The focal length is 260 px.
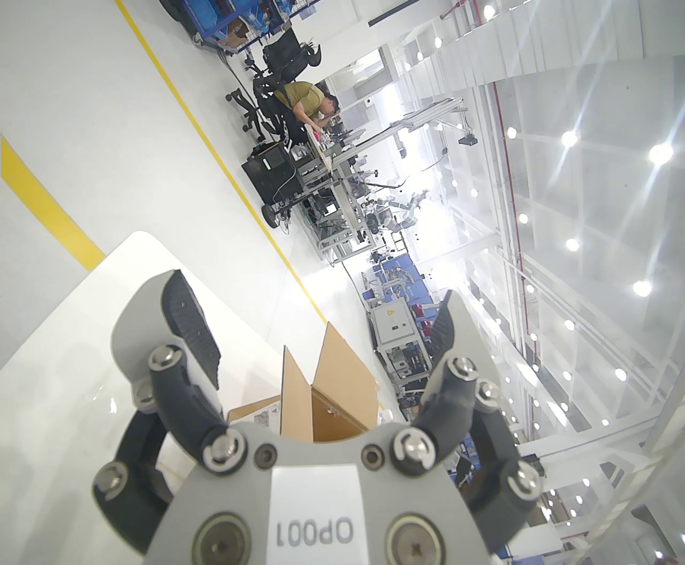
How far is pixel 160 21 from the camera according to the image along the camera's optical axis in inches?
85.83

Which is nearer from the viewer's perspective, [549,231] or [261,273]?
[261,273]

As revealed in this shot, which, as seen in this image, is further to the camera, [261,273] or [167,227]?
[261,273]

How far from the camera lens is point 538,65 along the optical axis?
2792 mm

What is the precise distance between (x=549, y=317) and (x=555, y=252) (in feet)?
5.210

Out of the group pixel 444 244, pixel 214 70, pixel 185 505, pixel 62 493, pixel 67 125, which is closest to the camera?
pixel 185 505

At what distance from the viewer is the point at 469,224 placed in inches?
264.91

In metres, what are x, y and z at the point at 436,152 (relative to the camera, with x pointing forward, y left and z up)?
(6.550, -2.903, 3.281)

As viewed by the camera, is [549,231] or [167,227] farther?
[549,231]

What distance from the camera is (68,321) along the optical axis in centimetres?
29.7

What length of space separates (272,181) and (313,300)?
4.821ft

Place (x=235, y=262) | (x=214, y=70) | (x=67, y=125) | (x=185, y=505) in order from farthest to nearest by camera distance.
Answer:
(x=214, y=70) → (x=235, y=262) → (x=67, y=125) → (x=185, y=505)

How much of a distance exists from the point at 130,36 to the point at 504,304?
27.891 feet

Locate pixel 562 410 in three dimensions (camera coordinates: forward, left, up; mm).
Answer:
(5650, -5599, -3122)

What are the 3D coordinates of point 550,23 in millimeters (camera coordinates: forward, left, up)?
(2340, -2399, 2710)

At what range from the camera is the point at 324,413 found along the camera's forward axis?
50.5 cm

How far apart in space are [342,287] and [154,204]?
11.963ft

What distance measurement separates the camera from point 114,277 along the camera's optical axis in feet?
1.219

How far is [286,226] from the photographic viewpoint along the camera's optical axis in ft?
10.880

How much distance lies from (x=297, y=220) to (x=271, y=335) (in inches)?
88.35

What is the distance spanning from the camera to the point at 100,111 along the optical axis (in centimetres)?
124.9

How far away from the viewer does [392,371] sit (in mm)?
5240

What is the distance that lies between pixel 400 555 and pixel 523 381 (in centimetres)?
881.1
